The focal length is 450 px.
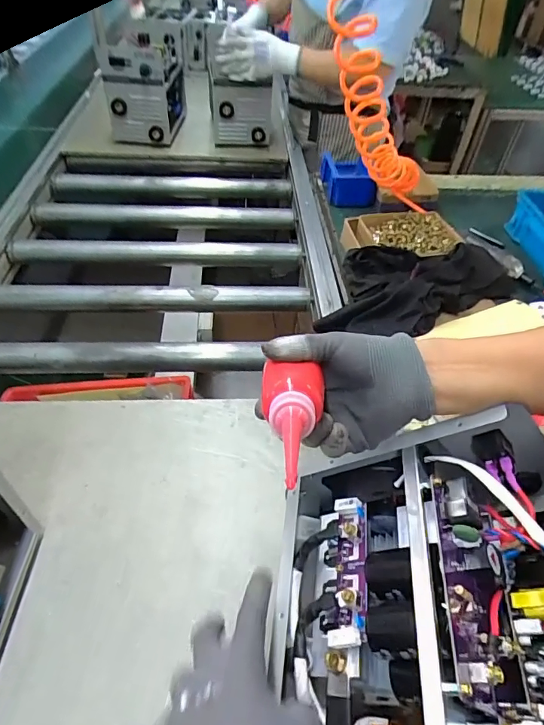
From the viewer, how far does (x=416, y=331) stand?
70.5 centimetres

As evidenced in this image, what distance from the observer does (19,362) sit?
27.49 inches

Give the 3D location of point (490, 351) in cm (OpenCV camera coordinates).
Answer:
(16.3, -0.8, 33.3)

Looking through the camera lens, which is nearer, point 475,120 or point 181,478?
point 181,478

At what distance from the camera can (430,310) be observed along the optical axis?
2.299ft

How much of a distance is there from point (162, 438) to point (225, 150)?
946 mm

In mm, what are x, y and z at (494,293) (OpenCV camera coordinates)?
(395, -122, 791)

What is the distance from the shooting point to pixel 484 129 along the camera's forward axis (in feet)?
6.73

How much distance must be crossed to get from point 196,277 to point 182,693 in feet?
3.28

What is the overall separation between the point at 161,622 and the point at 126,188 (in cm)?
103.0

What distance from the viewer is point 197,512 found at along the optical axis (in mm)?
517

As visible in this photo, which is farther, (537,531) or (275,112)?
(275,112)

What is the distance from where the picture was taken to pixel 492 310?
2.492 feet

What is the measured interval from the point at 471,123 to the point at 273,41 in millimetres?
1266

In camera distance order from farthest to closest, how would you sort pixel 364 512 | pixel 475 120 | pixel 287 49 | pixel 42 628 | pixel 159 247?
1. pixel 475 120
2. pixel 287 49
3. pixel 159 247
4. pixel 42 628
5. pixel 364 512

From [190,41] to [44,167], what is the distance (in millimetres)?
928

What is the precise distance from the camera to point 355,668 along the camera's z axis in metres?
0.32

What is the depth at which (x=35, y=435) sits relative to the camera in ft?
1.91

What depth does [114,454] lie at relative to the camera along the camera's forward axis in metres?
0.57

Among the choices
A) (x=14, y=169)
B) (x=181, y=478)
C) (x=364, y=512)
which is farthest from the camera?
(x=14, y=169)

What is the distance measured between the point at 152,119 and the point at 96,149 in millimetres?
169

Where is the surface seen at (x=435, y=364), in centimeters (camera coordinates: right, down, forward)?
(12.2, 0.1, 33.3)

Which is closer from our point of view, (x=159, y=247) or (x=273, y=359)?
(x=273, y=359)
